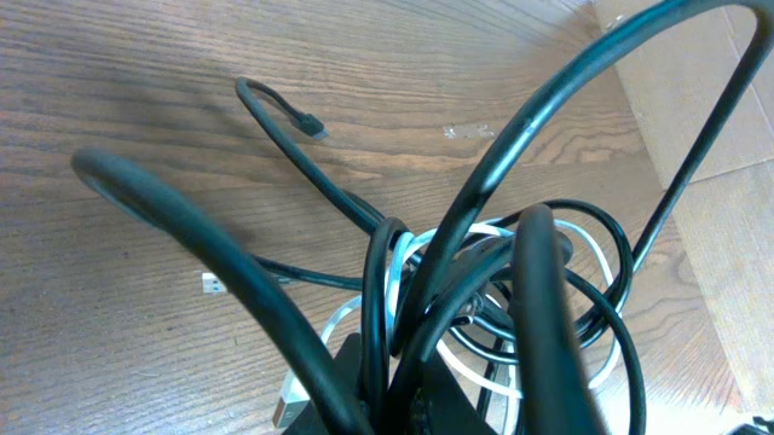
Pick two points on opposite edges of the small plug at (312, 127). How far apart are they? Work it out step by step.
Physical size ≈ 2.5 cm
Endpoints: (299, 117), (325, 136)
Apparent size = √((325 − 299)² + (136 − 117)²) = 32 px
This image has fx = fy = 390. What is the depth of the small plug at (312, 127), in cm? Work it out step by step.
Depth = focal length × physical size ÷ apparent size = 390 × 2.5 ÷ 32 = 30.5 cm
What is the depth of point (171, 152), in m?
0.251
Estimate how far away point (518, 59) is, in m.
0.551
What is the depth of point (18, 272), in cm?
19.4
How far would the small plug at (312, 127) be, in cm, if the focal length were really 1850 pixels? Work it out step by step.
Depth = focal length × physical size ÷ apparent size = 1850 × 2.5 ÷ 32 = 144.5 cm
